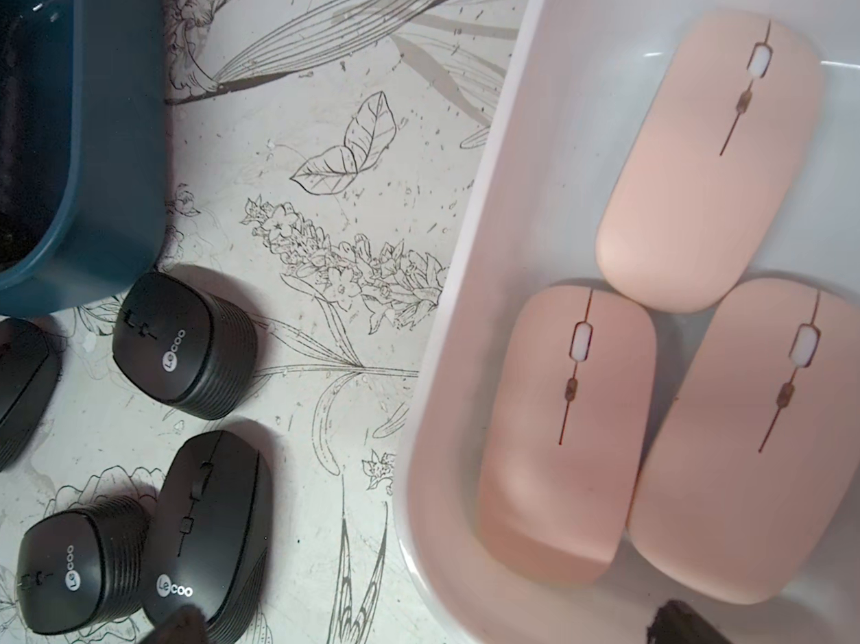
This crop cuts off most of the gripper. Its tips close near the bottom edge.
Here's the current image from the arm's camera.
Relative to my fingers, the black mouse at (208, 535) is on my left.
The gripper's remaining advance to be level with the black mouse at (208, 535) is 9.6 centimeters.
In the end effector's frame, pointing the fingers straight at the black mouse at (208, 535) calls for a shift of 10.3 centimeters to the left and 7.1 centimeters down.
